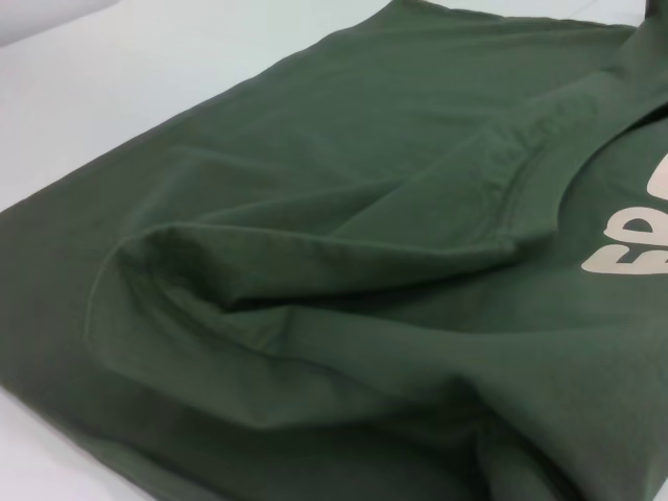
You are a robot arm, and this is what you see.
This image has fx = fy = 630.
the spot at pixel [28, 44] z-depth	29.6 in
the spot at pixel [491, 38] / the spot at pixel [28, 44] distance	21.0 in
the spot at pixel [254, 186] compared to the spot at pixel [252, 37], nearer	the spot at pixel [254, 186]
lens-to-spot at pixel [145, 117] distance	21.0 in
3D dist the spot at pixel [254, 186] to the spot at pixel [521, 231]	6.9 in
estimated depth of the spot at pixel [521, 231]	12.9 in
